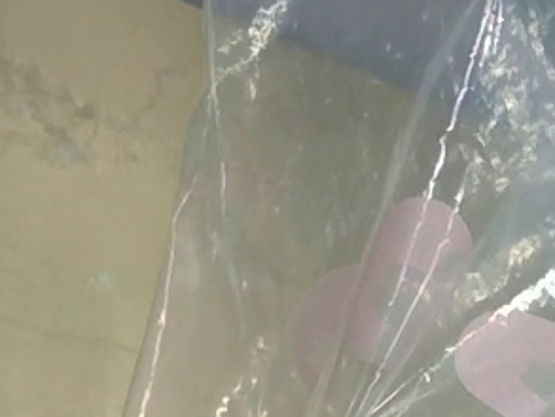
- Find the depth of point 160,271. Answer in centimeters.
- About 61.8 centimeters.
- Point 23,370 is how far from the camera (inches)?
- About 20.4 inches.
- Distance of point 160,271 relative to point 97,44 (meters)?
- About 0.227 meters.
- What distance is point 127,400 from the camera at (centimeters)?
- About 52.1 centimeters.
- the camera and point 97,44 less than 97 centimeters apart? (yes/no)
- Yes.
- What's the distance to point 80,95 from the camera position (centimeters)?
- About 68.2 centimeters.
